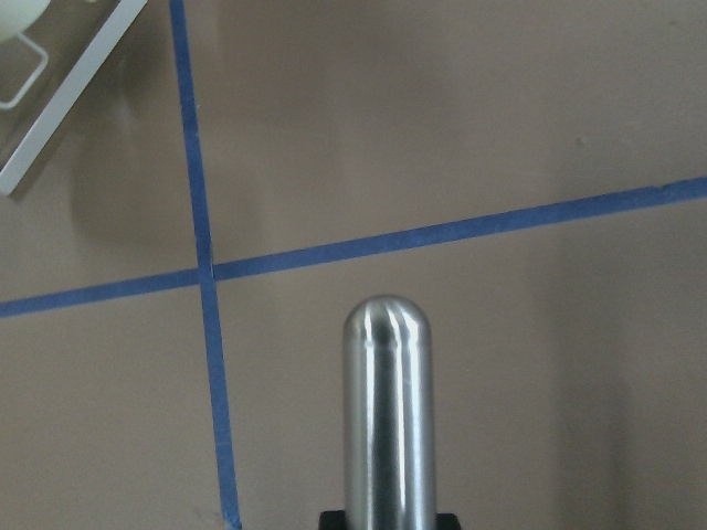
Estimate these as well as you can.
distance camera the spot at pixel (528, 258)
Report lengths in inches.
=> 9.8 in
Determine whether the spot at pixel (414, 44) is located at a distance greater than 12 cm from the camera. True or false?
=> true
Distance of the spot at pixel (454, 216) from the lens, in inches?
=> 10.2 in
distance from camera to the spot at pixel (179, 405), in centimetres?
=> 28.6 cm
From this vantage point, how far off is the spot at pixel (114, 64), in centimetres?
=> 31.9 cm
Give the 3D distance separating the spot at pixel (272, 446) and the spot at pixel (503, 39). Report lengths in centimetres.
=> 24.2 cm
